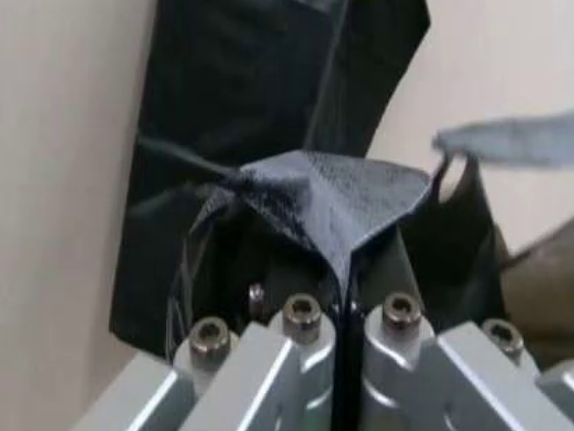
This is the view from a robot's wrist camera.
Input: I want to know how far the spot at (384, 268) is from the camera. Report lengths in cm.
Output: 11 centimeters
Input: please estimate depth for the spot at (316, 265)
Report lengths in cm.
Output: 11 centimeters
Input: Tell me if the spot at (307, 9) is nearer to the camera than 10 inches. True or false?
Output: False
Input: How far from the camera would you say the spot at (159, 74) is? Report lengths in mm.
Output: 350 millimeters
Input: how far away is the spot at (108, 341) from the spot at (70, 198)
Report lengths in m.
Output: 0.13 meters
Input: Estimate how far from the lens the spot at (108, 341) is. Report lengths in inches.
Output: 18 inches
